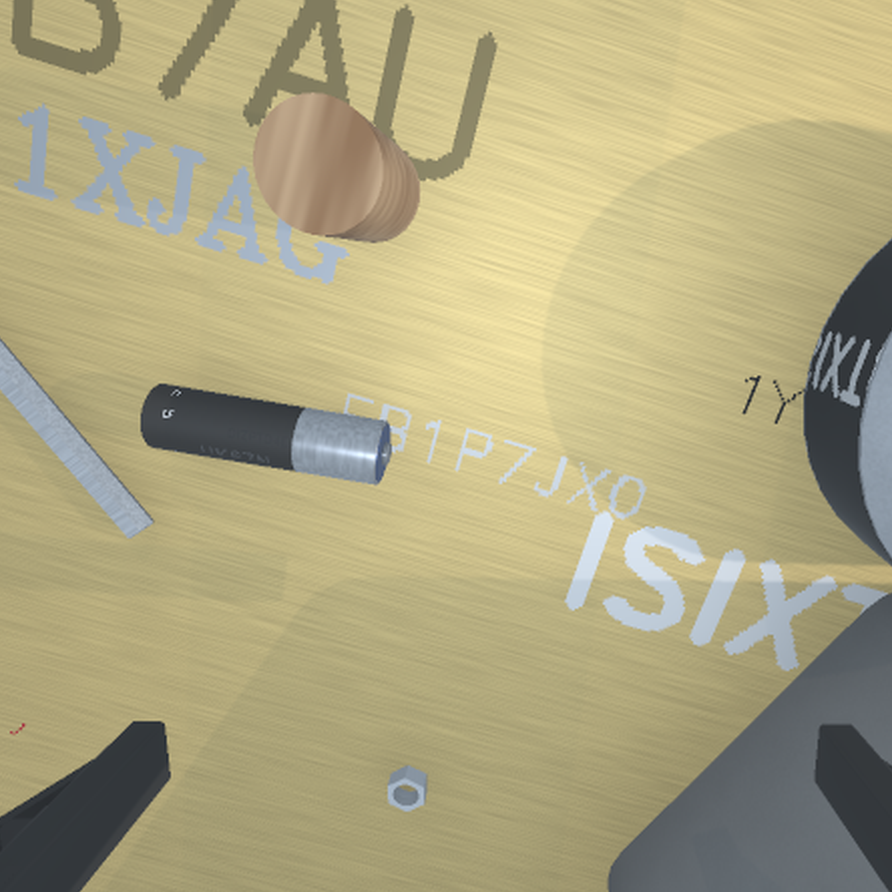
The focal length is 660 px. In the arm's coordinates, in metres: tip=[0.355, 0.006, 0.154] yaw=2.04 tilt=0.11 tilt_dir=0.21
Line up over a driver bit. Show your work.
Driver bit: pixel (29, 396)
Where the gripper would land: (508, 580)
Offset right in the picture ≈ -0.105 m
Offset up in the picture ≈ 0.045 m
Picture right, in the arm's axes = (cos(yaw), sin(yaw)) = (cos(2.04), sin(2.04)) = (-0.452, 0.892)
Picture up, in the arm's axes = (-sin(yaw), cos(yaw)) = (-0.892, -0.452)
Move = offset right × picture right + offset up × picture up = -0.105 × (-0.452, 0.892) + 0.045 × (-0.892, -0.452) = (0.007, -0.114) m
Goal = tip + move = (0.355, 0.006) + (0.007, -0.114) = (0.362, -0.108) m
Length of the move = √(0.007² + (-0.114)²) = 0.114 m
Lined up before moving (within 0.02 m)? 0.114 ≥ 0.02, so no
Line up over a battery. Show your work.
Battery: pixel (266, 432)
Where the gripper would land: (508, 580)
Offset right in the picture ≈ -0.049 m
Offset up in the picture ≈ 0.040 m
Picture right, in the arm's axes = (cos(yaw), sin(yaw)) = (cos(2.04), sin(2.04)) = (-0.452, 0.892)
Picture up, in the arm's axes = (-sin(yaw), cos(yaw)) = (-0.892, -0.452)
Move = offset right × picture right + offset up × picture up = -0.049 × (-0.452, 0.892) + 0.040 × (-0.892, -0.452) = (-0.014, -0.062) m
Goal = tip + move = (0.355, 0.006) + (-0.014, -0.062) = (0.341, -0.056) m
Length of the move = √((-0.014)² + (-0.062)²) = 0.064 m
Lined up before moving (within 0.02 m)? 0.064 ≥ 0.02, so no
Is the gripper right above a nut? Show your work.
Nut: pixel (404, 796)
Where the gripper would land: (508, 580)
Offset right in the picture ≈ -0.028 m
Offset up in the picture ≈ -0.064 m
Picture right, in the arm's axes = (cos(yaw), sin(yaw)) = (cos(2.04), sin(2.04)) = (-0.452, 0.892)
Picture up, in the arm's axes = (-sin(yaw), cos(yaw)) = (-0.892, -0.452)
Move = offset right × picture right + offset up × picture up = -0.028 × (-0.452, 0.892) + (-0.064) × (-0.892, -0.452) = (0.070, 0.004) m
Goal = tip + move = (0.355, 0.006) + (0.070, 0.004) = (0.425, 0.010) m
Length of the move = √(0.070² + 0.004²) = 0.070 m
Lined up (within 0.02 m)? 0.070 ≥ 0.02, so no
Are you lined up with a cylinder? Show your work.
Cylinder: pixel (334, 171)
Where the gripper would land: (508, 580)
Offset right in the picture ≈ -0.025 m
Offset up in the picture ≈ 0.088 m
Picture right, in the arm's axes = (cos(yaw), sin(yaw)) = (cos(2.04), sin(2.04)) = (-0.452, 0.892)
Picture up, in the arm's axes = (-sin(yaw), cos(yaw)) = (-0.892, -0.452)
Move = offset right × picture right + offset up × picture up = -0.025 × (-0.452, 0.892) + 0.088 × (-0.892, -0.452) = (-0.067, -0.062) m
Goal = tip + move = (0.355, 0.006) + (-0.067, -0.062) = (0.288, -0.056) m
Length of the move = √((-0.067)² + (-0.062)²) = 0.091 m
Lined up (within 0.02 m)? 0.091 ≥ 0.02, so no
